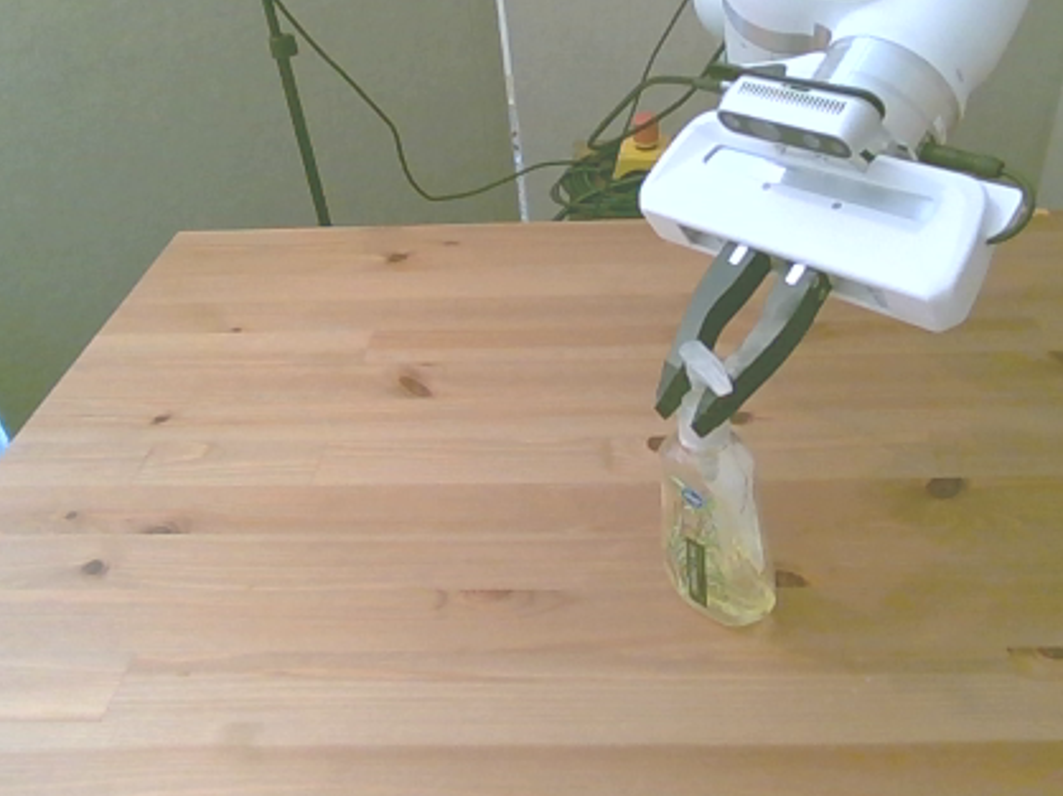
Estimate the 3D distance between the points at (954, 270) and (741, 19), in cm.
21.5
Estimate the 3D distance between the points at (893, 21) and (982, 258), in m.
0.143
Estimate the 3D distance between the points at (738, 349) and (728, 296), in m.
0.034
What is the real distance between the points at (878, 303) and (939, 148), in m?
0.097
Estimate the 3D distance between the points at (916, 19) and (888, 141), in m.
0.074
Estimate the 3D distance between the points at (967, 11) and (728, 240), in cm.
17.7
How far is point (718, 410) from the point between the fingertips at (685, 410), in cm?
1.9
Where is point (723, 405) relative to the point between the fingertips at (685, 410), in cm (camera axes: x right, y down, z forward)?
1.9, -0.4, -0.8
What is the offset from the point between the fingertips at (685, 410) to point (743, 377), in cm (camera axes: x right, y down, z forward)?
2.9, -1.8, -0.8
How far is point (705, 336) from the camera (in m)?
0.522
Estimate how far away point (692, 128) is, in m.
0.586
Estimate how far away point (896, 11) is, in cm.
54.0
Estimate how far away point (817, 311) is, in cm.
51.8
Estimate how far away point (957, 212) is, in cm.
48.4
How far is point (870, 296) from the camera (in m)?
0.515
